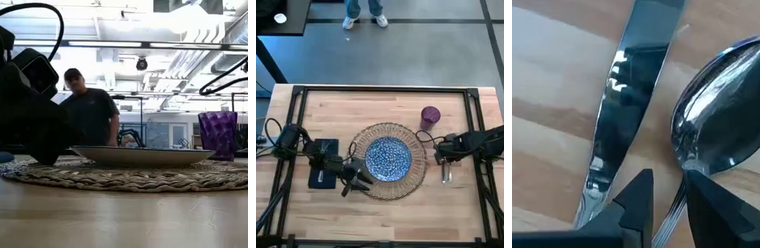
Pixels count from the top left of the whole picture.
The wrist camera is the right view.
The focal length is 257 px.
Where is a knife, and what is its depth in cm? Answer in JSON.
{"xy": [628, 97], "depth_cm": 10.0}
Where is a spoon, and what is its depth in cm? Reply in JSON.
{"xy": [735, 97], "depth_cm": 9.6}
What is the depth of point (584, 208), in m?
0.114
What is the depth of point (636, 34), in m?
0.096
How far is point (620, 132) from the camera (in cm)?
10.4
